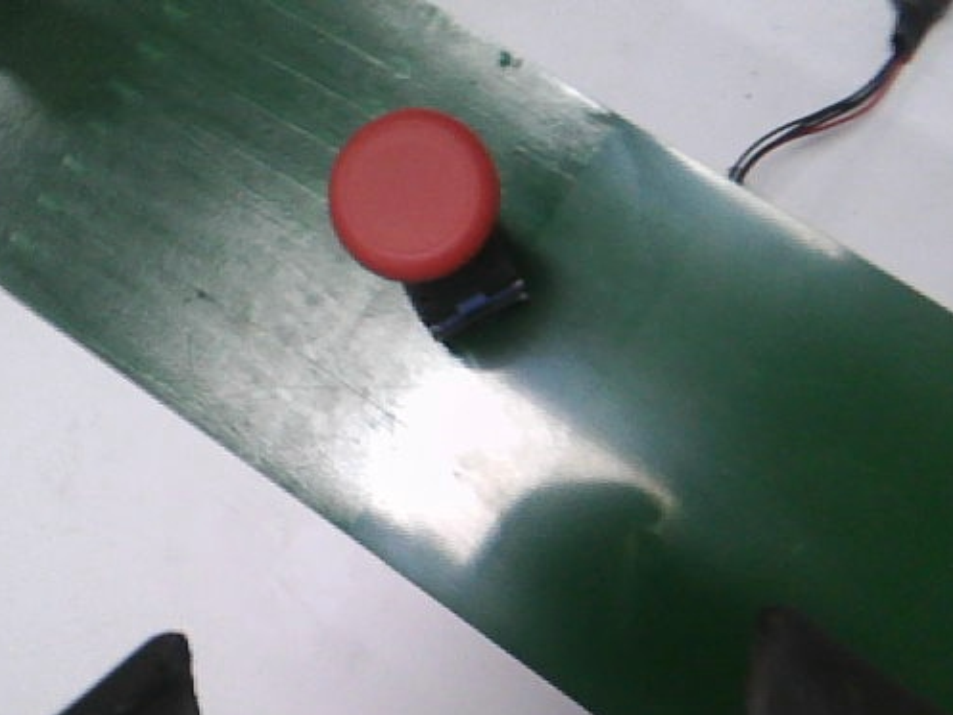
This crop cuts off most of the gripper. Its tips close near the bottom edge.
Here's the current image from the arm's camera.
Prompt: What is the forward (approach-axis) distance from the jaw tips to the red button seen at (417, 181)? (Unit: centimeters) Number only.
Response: 9.8

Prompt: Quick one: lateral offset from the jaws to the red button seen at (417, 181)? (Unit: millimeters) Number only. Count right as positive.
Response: -13

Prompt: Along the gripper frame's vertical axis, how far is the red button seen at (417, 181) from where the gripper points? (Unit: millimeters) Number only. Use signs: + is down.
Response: -52

